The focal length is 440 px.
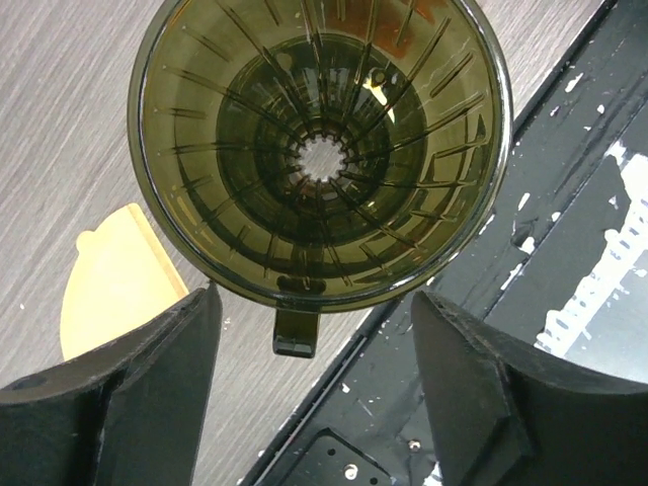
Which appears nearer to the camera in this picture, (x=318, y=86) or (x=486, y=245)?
(x=318, y=86)

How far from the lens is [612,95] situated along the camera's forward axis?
0.322m

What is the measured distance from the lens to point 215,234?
0.130 meters

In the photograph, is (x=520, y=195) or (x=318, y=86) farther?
(x=520, y=195)

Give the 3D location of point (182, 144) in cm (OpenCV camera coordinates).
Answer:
(-4.2, -3.0, 13.2)

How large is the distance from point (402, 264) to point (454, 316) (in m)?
0.023

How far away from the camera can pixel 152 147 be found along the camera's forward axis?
122 millimetres

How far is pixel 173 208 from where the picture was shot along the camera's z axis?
12.2 cm

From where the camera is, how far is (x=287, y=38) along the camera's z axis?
0.486ft

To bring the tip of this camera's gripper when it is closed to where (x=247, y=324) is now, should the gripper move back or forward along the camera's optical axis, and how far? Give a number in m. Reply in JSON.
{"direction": "forward", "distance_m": 0.187}

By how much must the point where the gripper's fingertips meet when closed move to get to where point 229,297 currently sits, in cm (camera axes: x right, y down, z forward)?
(-7.0, 2.3, 18.6)

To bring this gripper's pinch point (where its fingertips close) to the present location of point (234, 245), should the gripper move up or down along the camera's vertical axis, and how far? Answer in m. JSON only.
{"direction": "up", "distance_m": 0.018}

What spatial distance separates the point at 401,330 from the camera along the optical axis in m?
0.334

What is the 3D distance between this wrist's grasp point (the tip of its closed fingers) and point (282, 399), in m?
0.219

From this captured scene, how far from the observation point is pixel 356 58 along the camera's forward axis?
6.24 inches

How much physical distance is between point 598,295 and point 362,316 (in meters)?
0.181

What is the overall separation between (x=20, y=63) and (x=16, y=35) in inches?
0.78

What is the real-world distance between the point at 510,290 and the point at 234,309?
0.692 feet

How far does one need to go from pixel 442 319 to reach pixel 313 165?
110mm

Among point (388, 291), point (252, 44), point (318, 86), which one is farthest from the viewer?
point (318, 86)

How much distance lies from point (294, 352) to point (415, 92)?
9.8 cm

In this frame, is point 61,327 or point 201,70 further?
point 61,327

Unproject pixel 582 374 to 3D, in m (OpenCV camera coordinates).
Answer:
(0.045, 0.023, 0.075)

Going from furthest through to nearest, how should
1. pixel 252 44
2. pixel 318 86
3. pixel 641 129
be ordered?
pixel 641 129 > pixel 318 86 > pixel 252 44

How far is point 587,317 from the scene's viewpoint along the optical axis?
1.085ft

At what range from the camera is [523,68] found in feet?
1.060

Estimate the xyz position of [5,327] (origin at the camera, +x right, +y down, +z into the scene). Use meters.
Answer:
(-0.246, 0.065, 0.337)
